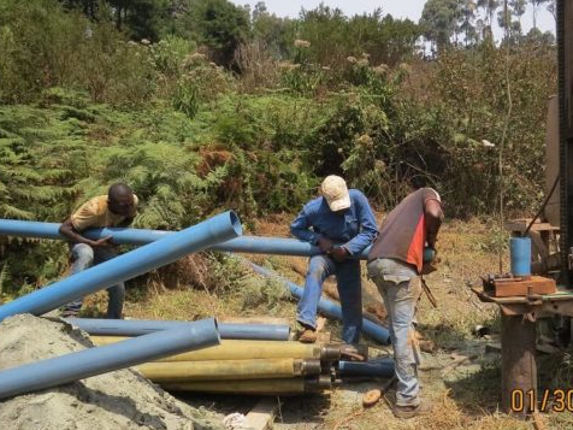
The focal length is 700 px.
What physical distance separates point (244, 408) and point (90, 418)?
167 centimetres

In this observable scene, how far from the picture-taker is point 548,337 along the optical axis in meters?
6.39

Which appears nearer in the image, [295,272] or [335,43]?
[295,272]

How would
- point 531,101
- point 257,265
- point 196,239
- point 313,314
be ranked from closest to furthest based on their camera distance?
point 196,239 < point 313,314 < point 257,265 < point 531,101

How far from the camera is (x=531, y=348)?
4.86 m

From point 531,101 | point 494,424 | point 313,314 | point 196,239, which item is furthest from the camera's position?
point 531,101

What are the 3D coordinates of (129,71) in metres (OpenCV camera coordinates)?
(-2.86, -2.62, 13.02)

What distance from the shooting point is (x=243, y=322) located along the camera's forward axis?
6522 mm

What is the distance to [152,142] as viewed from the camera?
31.1ft

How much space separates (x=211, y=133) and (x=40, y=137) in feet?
8.47

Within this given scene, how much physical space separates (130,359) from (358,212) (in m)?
3.10

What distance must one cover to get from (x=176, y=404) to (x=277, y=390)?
74cm

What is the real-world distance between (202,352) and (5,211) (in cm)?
351

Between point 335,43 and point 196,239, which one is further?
point 335,43

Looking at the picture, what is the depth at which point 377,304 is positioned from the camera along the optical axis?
804 centimetres

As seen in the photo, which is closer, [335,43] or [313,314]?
[313,314]

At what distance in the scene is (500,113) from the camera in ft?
39.3

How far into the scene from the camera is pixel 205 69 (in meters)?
13.6

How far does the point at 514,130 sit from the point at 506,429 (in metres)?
8.06

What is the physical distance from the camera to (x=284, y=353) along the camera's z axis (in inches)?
197

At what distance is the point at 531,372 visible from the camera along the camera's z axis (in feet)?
15.9

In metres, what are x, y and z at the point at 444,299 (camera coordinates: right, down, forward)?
(1.95, 1.04, 8.54)

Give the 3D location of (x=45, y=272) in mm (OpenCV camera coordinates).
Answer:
(-2626, 631, 7839)
